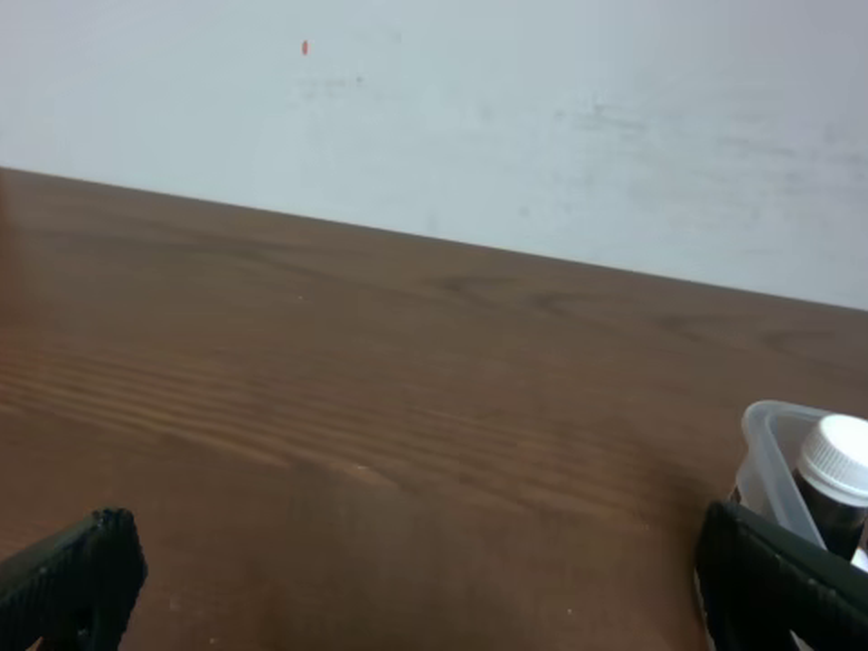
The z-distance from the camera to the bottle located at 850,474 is 20.6cm.
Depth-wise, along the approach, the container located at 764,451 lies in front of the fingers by 11.4cm.
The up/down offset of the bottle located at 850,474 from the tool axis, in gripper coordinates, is 6.6cm down.
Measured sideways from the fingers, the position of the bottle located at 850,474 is 15.8cm right.
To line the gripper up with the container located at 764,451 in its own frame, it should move 14.2cm right and 7.3cm down.
